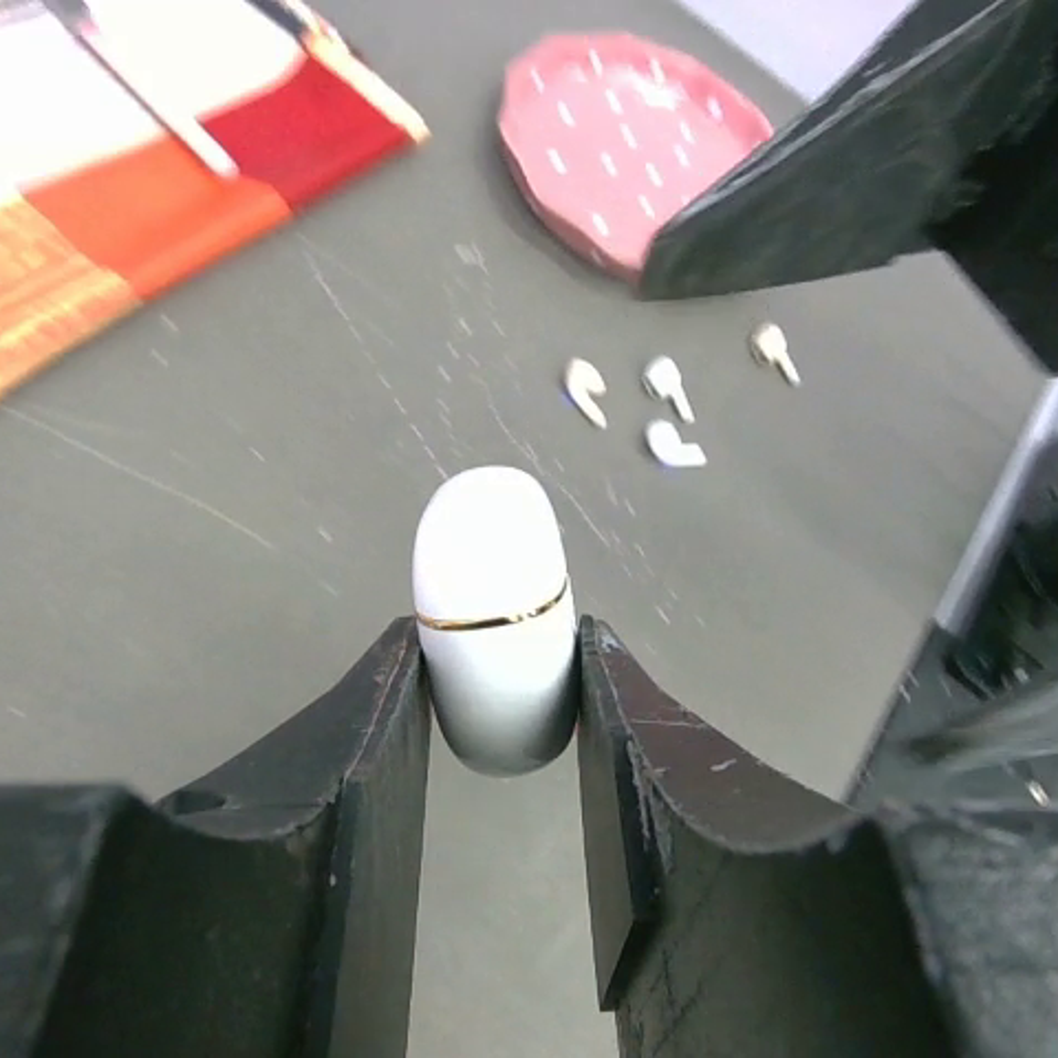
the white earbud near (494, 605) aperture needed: 2.3 cm
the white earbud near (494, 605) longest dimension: 4.5 cm
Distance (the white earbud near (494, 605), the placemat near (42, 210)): 38.3 cm
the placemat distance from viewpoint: 39.6 cm
